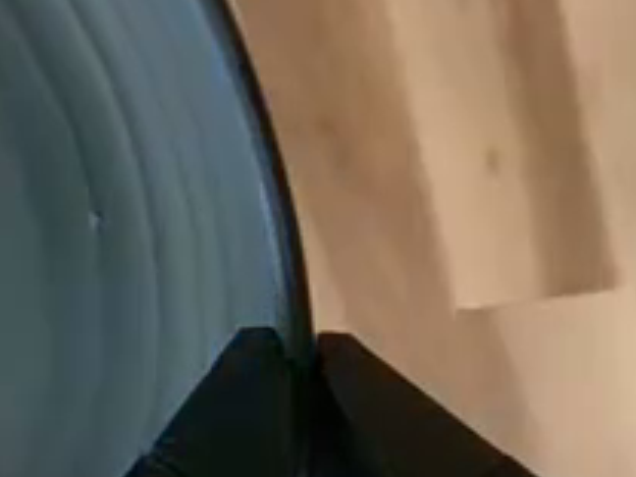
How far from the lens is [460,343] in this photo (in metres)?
0.290

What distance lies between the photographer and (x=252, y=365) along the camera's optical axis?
9.4 cm

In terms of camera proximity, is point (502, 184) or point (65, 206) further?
point (502, 184)

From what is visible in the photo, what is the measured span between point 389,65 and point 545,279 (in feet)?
0.238

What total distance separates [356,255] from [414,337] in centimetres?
2.9

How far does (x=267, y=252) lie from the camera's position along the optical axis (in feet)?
0.335

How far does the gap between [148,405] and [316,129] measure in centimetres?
17.6

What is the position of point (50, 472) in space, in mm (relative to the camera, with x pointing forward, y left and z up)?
(133, 37, -32)

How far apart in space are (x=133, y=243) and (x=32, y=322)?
0.84 inches

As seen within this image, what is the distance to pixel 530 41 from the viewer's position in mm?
266

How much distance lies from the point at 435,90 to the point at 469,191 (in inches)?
1.16

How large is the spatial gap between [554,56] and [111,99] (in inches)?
7.01

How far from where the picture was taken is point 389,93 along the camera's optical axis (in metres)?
0.280

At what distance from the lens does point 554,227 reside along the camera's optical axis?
0.274 m

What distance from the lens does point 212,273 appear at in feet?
0.369

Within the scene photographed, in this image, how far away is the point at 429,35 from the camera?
10.77 inches

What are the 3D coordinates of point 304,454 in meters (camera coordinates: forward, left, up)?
(0.093, 0.002, -0.020)

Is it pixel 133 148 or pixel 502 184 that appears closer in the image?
pixel 133 148

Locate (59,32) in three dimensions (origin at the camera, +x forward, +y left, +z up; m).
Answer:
(0.112, 0.030, 0.024)

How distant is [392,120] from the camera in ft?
0.924
